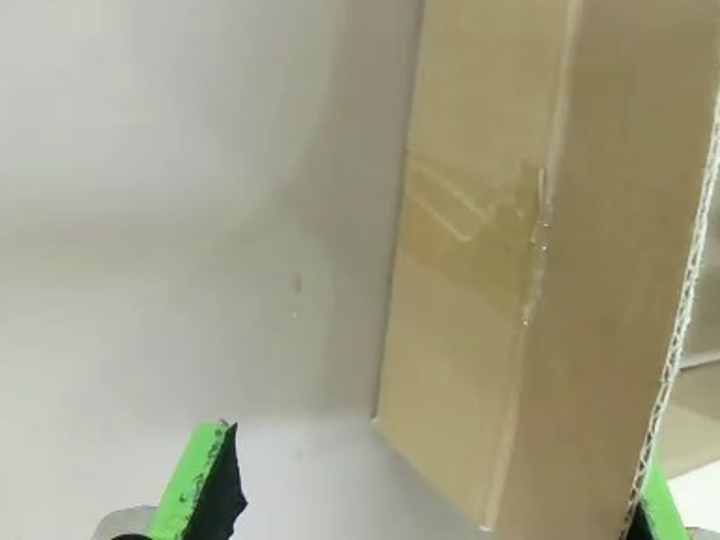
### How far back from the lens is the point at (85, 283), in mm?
About 263 millimeters

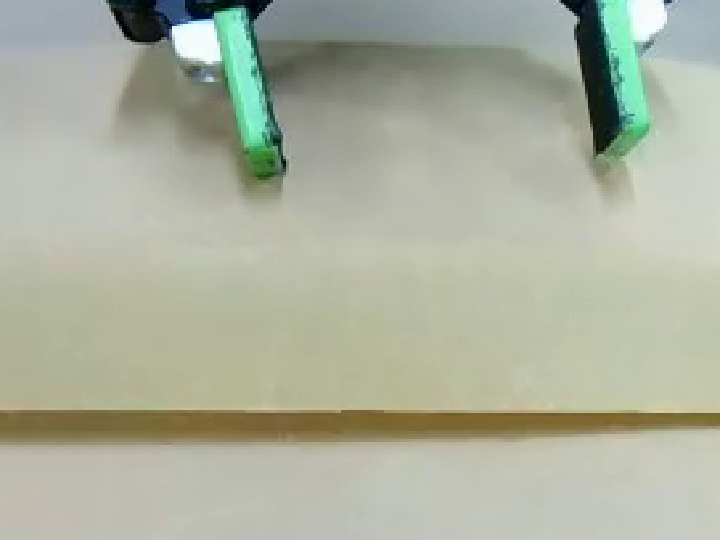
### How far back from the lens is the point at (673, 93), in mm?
About 276 millimeters

